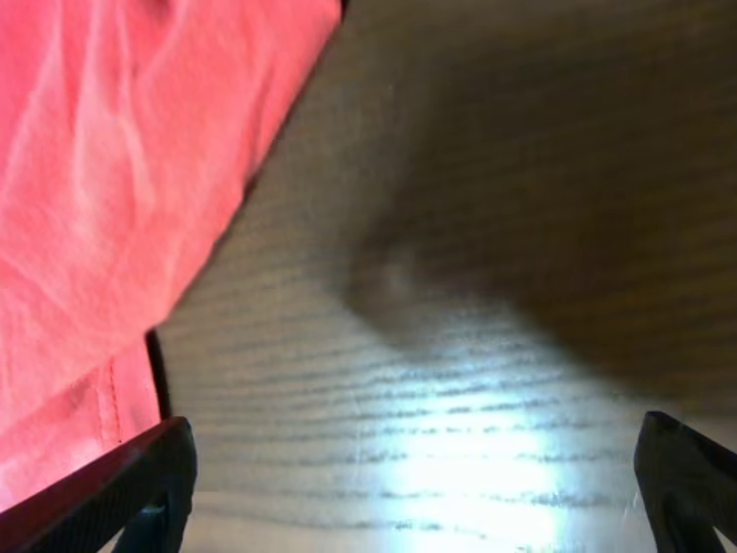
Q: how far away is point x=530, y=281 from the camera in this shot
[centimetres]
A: 11.8 cm.
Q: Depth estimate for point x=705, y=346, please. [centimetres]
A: 10.5 cm.
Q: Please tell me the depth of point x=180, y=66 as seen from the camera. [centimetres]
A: 14.4 cm.
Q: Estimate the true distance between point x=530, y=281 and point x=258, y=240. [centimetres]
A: 7.7 cm.
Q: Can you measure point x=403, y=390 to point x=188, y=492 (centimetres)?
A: 5.8 cm.
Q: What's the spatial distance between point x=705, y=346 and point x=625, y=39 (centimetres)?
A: 7.0 cm.
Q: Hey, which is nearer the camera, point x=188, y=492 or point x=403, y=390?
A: Point x=188, y=492.
